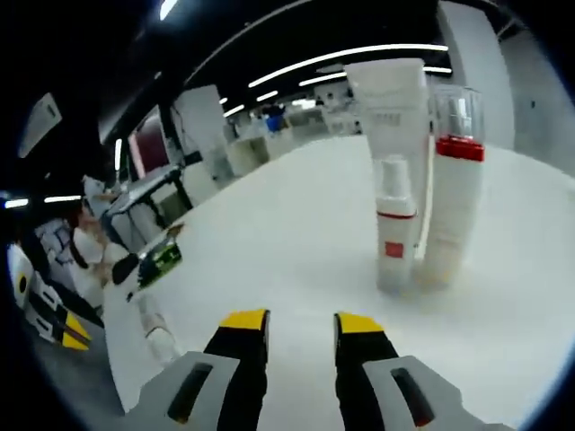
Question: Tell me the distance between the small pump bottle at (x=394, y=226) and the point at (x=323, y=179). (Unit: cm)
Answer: approx. 33.0 cm

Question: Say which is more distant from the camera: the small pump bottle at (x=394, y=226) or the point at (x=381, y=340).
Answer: the small pump bottle at (x=394, y=226)

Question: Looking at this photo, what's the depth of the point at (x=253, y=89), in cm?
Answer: approx. 399.0 cm

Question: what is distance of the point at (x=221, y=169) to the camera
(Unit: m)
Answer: approx. 3.763 m

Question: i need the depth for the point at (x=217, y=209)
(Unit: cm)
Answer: approx. 44.2 cm

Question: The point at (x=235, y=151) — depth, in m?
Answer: approx. 3.211 m

